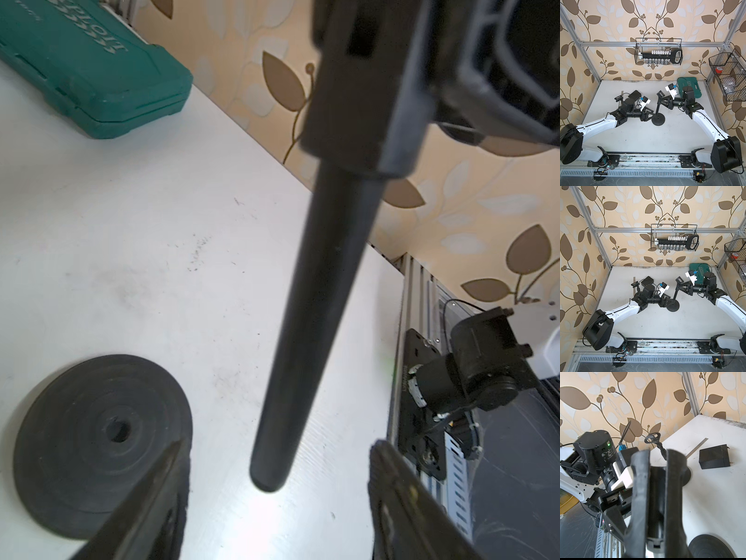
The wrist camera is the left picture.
<question>Describe the move, relative to the hand, that would put the fingertips at the green tool case at column 66, row 59. I need it in mm. Roughly is fine. Answer in a sentence.</question>
<answer>The hand-frame displacement from the fingertips to the green tool case at column 66, row 59 is 228 millimetres left, 135 millimetres up and 333 millimetres forward.</answer>
